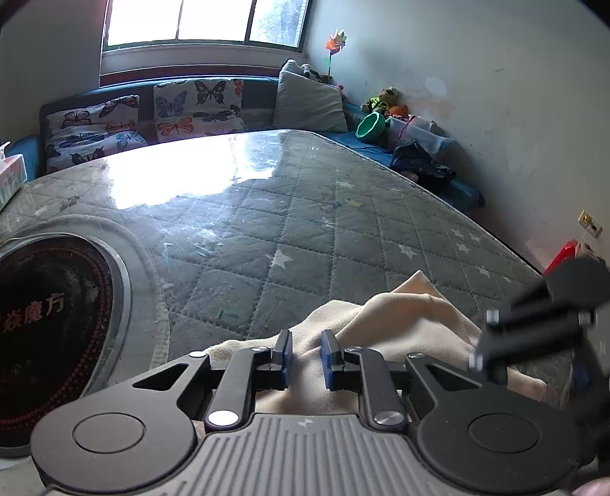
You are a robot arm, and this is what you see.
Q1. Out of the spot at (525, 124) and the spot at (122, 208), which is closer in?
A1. The spot at (122, 208).

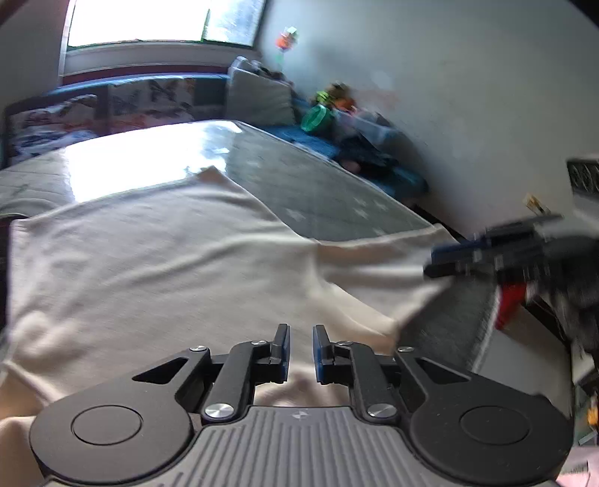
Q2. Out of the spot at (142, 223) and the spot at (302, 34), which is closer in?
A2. The spot at (142, 223).

